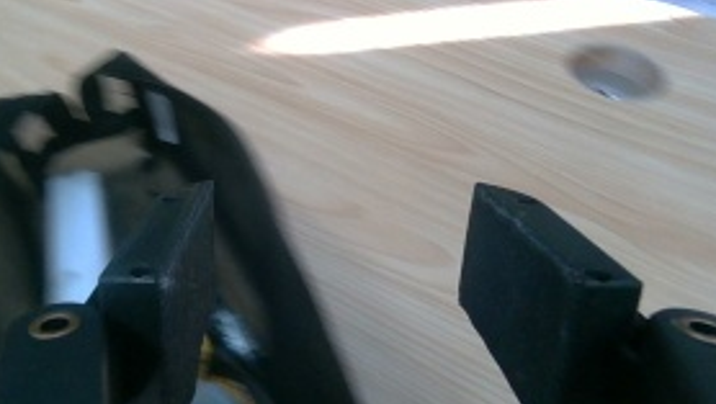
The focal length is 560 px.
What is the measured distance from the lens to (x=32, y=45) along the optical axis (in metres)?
0.32

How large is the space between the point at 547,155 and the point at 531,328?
209 millimetres

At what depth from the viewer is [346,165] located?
26.8 centimetres

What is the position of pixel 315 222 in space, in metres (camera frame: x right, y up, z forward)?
(-0.019, -0.009, 0.245)

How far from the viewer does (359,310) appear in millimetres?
219

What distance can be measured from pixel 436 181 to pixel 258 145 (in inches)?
3.43

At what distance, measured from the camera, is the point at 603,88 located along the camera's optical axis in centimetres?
32.0

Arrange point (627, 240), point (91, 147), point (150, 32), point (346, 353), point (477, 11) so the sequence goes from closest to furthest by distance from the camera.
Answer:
1. point (346, 353)
2. point (91, 147)
3. point (627, 240)
4. point (150, 32)
5. point (477, 11)

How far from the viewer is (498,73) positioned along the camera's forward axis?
0.32 metres

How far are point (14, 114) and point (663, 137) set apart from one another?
29.2cm

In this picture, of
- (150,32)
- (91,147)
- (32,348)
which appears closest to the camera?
(32,348)

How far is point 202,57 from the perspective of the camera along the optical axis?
0.32 metres

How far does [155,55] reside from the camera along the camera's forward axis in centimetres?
31.7

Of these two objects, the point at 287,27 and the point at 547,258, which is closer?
the point at 547,258

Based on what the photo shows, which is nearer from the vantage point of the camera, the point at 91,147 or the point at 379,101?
the point at 91,147

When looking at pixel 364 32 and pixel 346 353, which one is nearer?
pixel 346 353

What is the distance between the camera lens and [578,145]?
28.6 centimetres

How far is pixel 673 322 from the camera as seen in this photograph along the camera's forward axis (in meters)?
0.07

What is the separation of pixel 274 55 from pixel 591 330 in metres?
0.28

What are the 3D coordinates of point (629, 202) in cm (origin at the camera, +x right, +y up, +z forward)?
(11.8, 0.0, 26.4)

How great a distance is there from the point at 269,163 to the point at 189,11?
0.486 feet

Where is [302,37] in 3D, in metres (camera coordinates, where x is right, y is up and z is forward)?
(-0.034, 0.099, 0.335)

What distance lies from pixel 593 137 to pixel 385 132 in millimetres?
101
